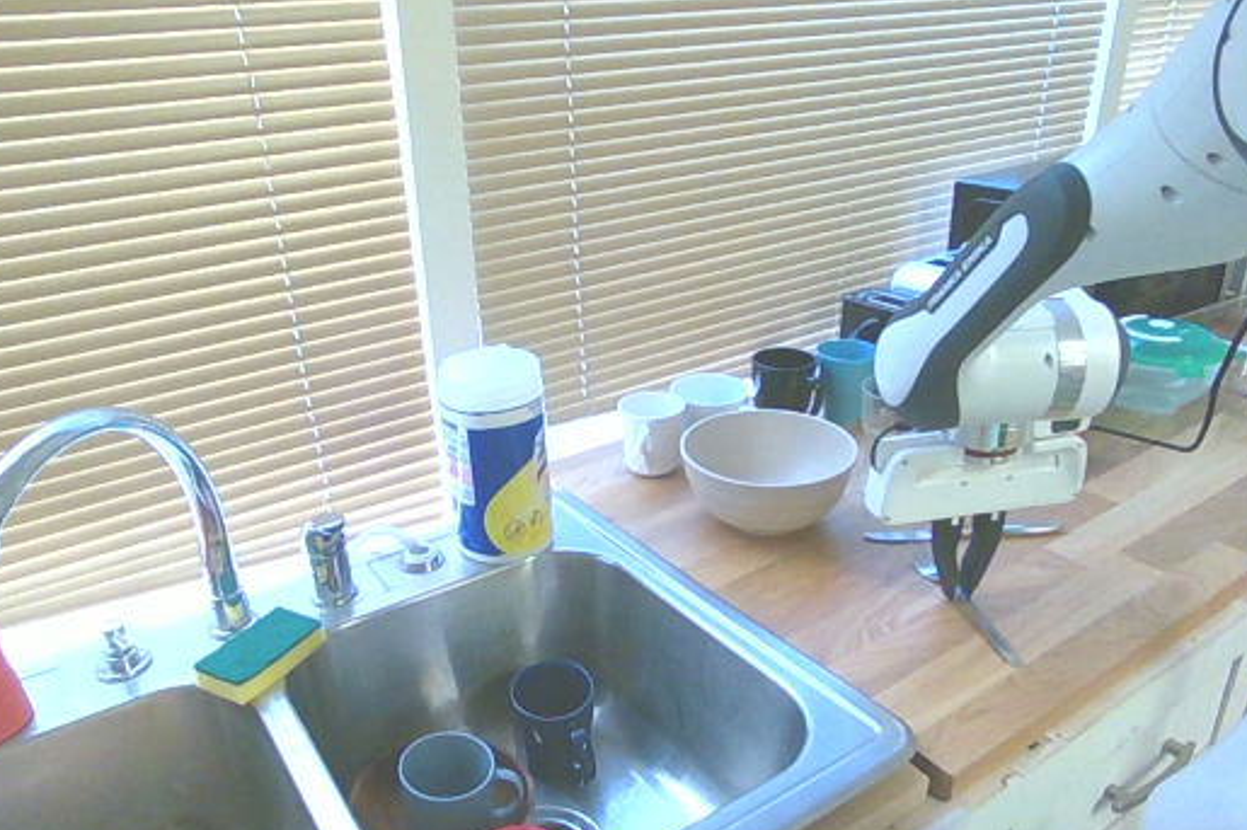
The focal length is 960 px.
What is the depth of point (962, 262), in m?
0.638
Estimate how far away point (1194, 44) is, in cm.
47.6
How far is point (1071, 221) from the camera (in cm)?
54.9
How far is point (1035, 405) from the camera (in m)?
0.703
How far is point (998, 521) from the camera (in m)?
0.883
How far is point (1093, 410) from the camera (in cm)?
71.0
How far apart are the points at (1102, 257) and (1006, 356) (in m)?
0.147
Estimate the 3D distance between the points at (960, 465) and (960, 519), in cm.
5.8
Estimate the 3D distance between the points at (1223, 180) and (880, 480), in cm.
40.5
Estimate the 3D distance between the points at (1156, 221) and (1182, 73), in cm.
7.8
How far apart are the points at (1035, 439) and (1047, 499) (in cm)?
8.6
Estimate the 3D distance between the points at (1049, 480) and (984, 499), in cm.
6.3
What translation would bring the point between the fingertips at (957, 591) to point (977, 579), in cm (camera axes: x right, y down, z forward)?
1.1, -1.4, -1.6
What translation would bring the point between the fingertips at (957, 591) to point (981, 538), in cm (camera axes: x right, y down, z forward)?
0.9, -5.5, -3.2
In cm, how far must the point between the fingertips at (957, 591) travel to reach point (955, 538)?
7.1
